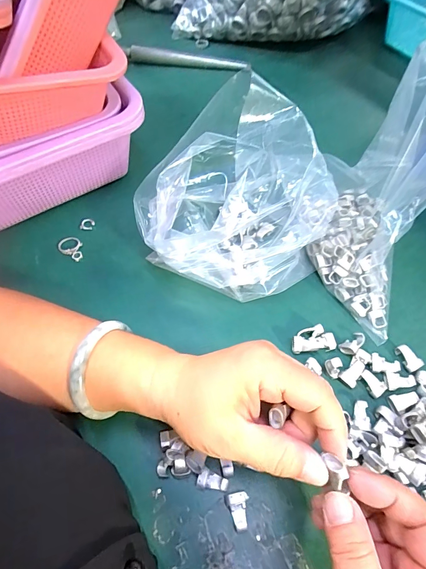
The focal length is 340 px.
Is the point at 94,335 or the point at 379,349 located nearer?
the point at 94,335

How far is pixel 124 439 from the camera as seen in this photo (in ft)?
0.853

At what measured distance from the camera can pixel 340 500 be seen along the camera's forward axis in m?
0.177

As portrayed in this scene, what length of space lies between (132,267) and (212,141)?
0.475 ft

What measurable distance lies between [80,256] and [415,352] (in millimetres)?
329

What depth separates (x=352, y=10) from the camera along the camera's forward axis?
21.52 inches

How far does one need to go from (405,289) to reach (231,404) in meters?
0.233

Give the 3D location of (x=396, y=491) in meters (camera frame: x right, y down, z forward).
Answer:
(0.092, 0.103, 0.170)

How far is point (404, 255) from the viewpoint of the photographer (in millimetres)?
350

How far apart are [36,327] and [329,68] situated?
0.562 m

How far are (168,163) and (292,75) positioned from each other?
34.5cm

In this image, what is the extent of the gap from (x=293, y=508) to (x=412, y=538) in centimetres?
9.3

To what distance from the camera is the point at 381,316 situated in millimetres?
310

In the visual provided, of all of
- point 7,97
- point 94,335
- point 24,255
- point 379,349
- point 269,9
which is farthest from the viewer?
point 269,9

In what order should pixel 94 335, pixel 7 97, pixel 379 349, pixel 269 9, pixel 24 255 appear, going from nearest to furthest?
pixel 94 335 → pixel 7 97 → pixel 379 349 → pixel 24 255 → pixel 269 9

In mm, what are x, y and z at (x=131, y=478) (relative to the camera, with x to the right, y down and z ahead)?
(-60, 141, 249)

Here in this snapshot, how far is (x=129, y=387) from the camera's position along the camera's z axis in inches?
8.44

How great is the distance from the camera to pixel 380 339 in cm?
30.4

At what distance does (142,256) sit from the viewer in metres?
0.347

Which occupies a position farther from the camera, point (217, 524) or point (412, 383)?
point (412, 383)

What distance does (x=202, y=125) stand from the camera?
31.0cm

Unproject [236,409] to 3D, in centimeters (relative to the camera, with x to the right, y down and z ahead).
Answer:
(1.3, 6.9, 18.8)

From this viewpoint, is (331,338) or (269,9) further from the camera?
(269,9)
